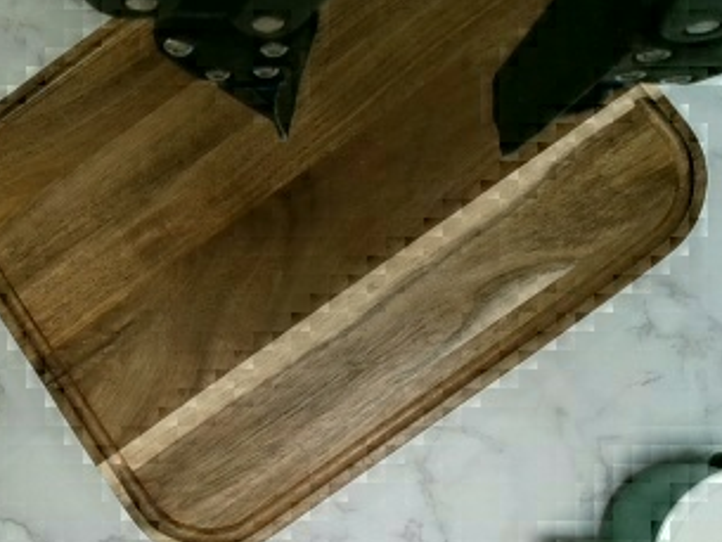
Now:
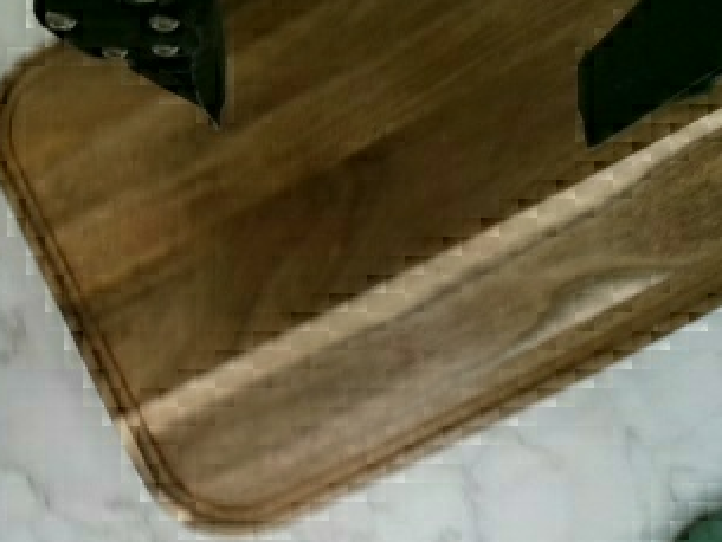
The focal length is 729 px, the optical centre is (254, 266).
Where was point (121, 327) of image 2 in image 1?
[93, 374]
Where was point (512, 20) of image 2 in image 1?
[413, 48]
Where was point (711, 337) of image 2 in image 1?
[617, 316]
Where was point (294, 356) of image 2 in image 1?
[253, 380]
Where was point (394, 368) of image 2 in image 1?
[343, 379]
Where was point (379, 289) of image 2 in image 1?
[321, 309]
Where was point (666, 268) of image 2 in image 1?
[571, 259]
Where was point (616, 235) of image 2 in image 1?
[527, 235]
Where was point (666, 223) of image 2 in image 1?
[569, 219]
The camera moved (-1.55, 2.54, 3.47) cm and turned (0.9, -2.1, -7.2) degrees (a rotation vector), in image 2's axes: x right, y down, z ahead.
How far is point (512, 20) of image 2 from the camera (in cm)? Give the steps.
Match in image 1: (413, 48)
Lens distortion: small
With the camera's turn undone = (413, 48) rotated by (-0.9, 2.1, 7.2) degrees = (466, 82)
Disparity in y = 82 − 20 = 62 px
Pixels from centre = 82 − 266 = -184 px
Depth = (focal length × move down − pixels from centre × move ahead) / disparity = (729 × 2.54 − (-184) × 3.47) / 62 = (1851.66 − (-638.48)) / 62 = 2490.14 / 62 = 40.2 cm
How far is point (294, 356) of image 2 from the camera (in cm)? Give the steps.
Match in image 1: (253, 380)
Lens distortion: small
With the camera's turn undone = (253, 380) rotated by (-0.9, 2.1, 7.2) degrees = (265, 392)
Disparity in y = 392 − 356 = 36 px
Pixels from centre = 392 − 266 = 126 px
Depth = (focal length × move down − pixels from centre × move ahead) / disparity = (729 × 2.54 − 126 × 3.47) / 36 = (1851.66 − 437.22) / 36 = 1414.44 / 36 = 39.3 cm
